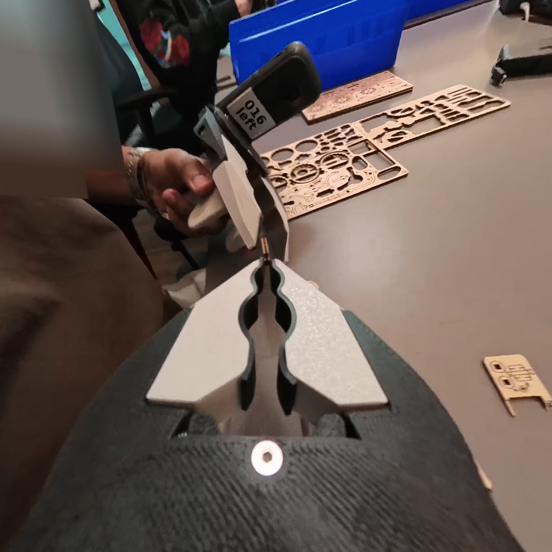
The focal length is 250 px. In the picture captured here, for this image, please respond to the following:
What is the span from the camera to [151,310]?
0.731 feet

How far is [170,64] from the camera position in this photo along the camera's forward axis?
2.689 feet

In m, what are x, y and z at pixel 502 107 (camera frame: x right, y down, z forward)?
(0.275, -0.205, 0.323)

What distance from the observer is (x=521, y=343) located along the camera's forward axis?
0.164m

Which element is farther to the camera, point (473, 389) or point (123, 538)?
point (473, 389)

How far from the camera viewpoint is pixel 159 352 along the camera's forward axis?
75 mm

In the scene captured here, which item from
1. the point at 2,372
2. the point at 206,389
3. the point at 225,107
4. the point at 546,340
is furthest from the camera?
the point at 225,107

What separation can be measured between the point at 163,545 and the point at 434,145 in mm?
393

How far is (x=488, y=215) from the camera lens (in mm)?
231

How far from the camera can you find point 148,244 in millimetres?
1519

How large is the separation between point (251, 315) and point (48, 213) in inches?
8.15

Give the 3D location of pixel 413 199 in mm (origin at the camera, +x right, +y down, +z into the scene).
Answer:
(139, -77, 263)

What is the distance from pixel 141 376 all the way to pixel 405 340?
0.561 feet

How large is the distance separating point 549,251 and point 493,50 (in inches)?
17.22

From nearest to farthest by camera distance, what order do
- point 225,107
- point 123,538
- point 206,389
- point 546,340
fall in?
point 123,538
point 206,389
point 546,340
point 225,107

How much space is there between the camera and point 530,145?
27.6 centimetres

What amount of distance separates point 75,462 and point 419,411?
78mm

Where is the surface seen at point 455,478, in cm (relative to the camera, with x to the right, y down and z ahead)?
(3.6, 4.0, 5.0)

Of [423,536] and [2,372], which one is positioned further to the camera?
[2,372]

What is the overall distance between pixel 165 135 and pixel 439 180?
3.514 ft

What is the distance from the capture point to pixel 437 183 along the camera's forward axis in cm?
27.0

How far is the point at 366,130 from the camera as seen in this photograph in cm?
36.6

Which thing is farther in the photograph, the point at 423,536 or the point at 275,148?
the point at 275,148
